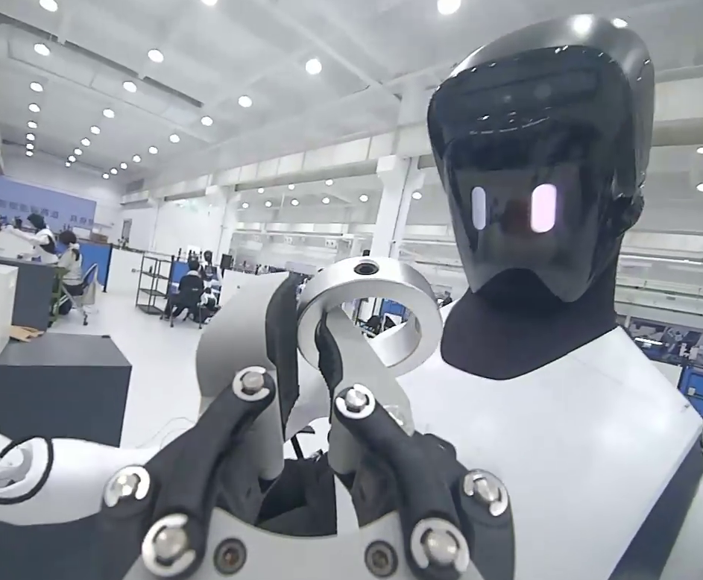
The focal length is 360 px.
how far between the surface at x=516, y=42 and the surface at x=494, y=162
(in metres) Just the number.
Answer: 0.084
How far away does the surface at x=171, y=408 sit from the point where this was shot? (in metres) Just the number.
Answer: 2.792
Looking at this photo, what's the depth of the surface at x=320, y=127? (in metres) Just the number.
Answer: 6.666
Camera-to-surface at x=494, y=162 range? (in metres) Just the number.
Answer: 0.303
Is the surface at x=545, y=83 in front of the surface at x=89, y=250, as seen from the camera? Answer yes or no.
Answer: yes
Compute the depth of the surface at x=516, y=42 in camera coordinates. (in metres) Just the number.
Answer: 0.273
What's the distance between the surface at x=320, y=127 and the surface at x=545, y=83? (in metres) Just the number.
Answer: 7.047
